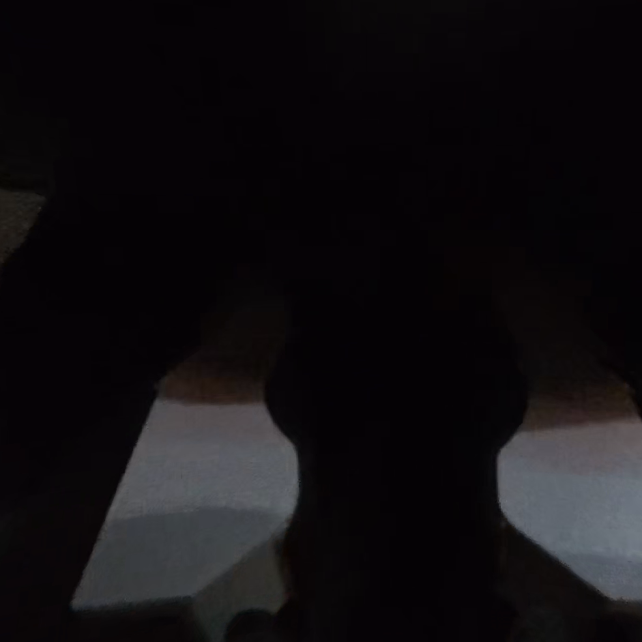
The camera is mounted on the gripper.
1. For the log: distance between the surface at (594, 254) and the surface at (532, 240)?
approximately 1 cm
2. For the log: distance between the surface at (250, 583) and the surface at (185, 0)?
approximately 7 cm
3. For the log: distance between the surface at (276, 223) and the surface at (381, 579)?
approximately 7 cm
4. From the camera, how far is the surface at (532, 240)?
approximately 9 cm
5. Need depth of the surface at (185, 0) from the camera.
approximately 7 cm
